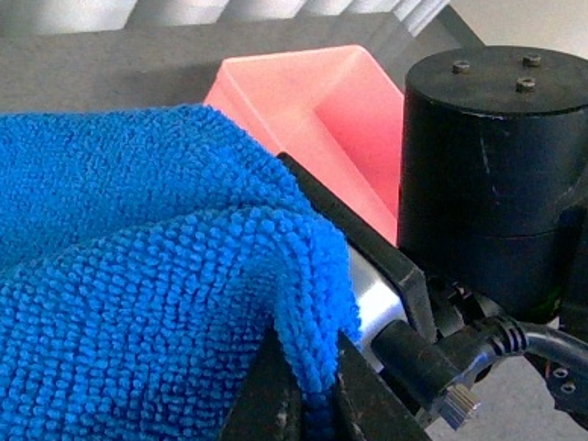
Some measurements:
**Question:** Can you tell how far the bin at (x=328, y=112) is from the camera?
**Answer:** 29.4 inches

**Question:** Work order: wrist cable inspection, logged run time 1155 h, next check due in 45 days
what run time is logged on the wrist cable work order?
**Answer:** The logged run time is 1155 h.

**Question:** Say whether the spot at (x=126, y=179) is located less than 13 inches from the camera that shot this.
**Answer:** yes

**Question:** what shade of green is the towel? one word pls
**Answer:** Blue

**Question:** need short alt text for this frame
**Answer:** A fluffy cloth in front of black robot hardware, with an open pinkish container behind.

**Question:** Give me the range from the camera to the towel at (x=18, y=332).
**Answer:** 3.7 inches

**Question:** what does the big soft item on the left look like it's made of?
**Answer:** It looks like a fuzzy terry-type fabric.

